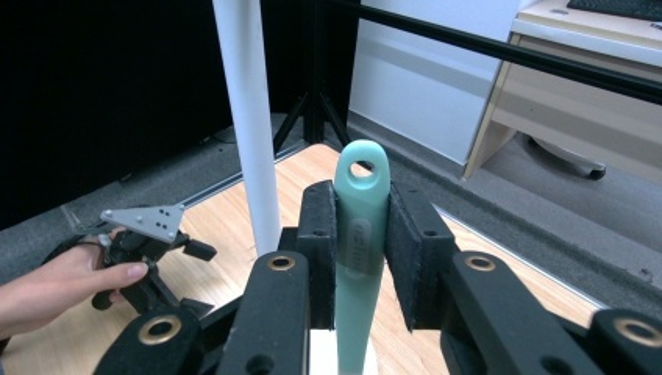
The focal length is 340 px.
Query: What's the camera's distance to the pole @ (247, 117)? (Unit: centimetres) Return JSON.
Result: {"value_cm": 16.3}
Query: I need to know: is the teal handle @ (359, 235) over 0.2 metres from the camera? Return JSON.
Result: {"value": false}
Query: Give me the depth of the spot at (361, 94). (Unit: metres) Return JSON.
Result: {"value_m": 1.808}
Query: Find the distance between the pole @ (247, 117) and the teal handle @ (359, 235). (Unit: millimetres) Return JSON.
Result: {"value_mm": 88}
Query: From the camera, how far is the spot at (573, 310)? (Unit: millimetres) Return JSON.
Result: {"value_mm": 466}
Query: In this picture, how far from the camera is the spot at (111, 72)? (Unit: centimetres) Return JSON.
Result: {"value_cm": 113.1}
